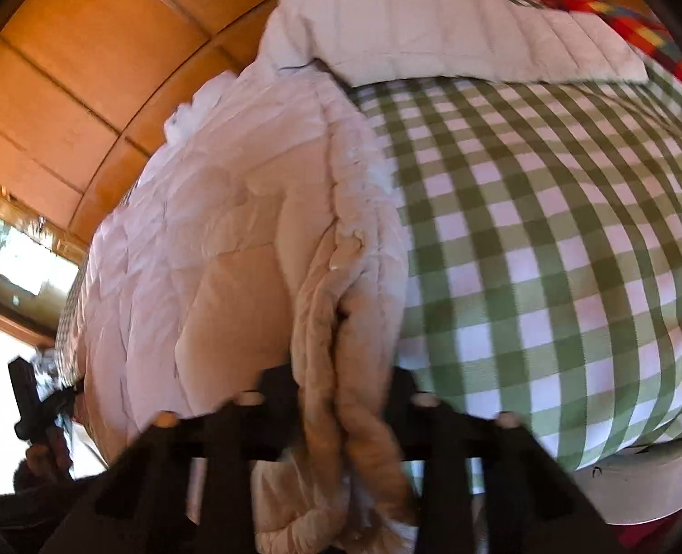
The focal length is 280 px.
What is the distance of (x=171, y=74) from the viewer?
0.38 meters

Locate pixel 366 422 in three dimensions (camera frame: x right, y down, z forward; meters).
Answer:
(0.008, 0.043, 0.074)

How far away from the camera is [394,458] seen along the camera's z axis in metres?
0.06

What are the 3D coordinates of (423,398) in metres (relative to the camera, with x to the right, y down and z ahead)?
(0.026, 0.038, 0.079)

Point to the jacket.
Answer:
(208,248)

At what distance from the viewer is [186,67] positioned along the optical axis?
1.197 ft

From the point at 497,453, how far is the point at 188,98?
67.0 centimetres

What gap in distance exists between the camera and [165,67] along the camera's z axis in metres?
0.35

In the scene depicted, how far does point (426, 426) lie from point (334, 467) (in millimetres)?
30

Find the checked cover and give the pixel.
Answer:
(560, 248)

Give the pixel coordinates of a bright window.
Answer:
[13,258]

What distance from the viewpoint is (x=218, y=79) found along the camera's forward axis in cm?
35.5

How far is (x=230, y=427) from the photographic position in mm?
64

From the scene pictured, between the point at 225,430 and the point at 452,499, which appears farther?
the point at 225,430

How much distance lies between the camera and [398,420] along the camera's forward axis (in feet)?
0.24

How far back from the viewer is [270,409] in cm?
7.5

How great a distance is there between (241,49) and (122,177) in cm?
53.4

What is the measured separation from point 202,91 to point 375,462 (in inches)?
20.19
